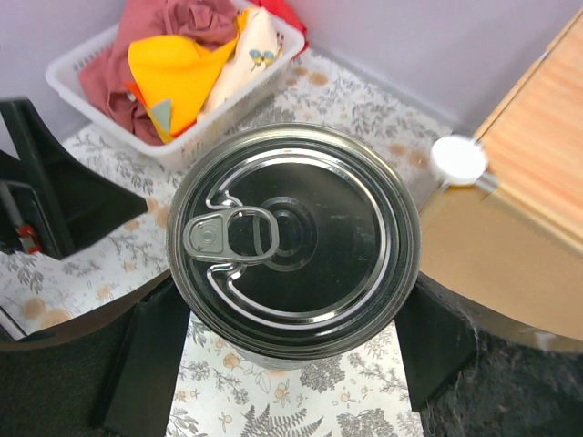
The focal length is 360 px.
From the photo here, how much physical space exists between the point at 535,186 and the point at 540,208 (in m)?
0.02

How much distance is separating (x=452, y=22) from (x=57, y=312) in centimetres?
72.8

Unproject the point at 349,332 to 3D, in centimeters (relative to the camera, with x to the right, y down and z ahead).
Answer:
(1.7, 3.5, 11.2)

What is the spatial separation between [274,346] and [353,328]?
2.6 centimetres

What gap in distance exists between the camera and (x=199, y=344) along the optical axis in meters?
0.46

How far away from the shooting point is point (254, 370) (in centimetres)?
44.7

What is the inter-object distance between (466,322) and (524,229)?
0.596 ft

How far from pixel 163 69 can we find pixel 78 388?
0.56 m

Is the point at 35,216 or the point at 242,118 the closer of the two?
the point at 35,216

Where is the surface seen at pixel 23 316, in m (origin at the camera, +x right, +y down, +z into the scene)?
(-0.354, 0.122, 0.459)

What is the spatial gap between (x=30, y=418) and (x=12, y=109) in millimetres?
202

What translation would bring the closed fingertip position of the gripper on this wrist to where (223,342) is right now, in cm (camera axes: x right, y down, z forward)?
(-9.1, 13.7, 31.0)

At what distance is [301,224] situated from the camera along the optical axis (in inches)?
4.73

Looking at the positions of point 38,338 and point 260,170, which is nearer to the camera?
point 38,338

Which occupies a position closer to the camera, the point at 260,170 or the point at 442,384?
the point at 442,384

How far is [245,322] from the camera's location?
0.11m

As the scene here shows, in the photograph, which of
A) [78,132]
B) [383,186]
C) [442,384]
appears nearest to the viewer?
[442,384]

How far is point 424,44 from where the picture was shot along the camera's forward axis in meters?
0.62

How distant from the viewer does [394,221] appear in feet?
0.38

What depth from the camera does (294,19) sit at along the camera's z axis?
734mm

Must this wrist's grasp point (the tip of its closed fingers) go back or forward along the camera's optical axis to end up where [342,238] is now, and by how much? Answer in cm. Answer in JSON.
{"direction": "back", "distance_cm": 3.1}

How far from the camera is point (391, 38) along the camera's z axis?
657mm

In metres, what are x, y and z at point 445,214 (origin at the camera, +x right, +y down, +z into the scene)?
(0.113, -0.006, 0.266)

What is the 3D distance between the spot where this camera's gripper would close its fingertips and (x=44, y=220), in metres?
0.17

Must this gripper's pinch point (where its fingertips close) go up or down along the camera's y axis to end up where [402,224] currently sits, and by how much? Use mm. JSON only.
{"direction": "up", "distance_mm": 18}

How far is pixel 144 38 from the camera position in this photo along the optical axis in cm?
55.5

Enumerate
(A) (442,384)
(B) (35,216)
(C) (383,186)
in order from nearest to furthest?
1. (A) (442,384)
2. (C) (383,186)
3. (B) (35,216)
